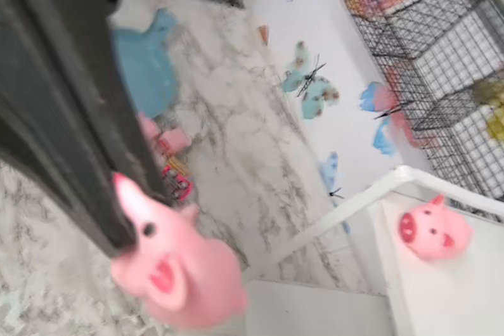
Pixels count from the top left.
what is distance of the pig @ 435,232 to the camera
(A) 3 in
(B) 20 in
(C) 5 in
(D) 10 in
D
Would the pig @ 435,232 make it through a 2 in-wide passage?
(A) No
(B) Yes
B
